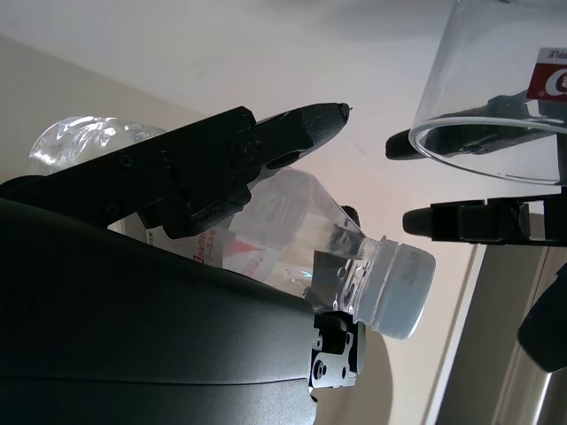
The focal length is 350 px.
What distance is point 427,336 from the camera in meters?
0.679

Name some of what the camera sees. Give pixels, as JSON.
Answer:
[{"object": "clear water bottle", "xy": [292, 222]}]

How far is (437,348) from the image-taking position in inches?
26.83

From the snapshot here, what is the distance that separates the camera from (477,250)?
0.716 m
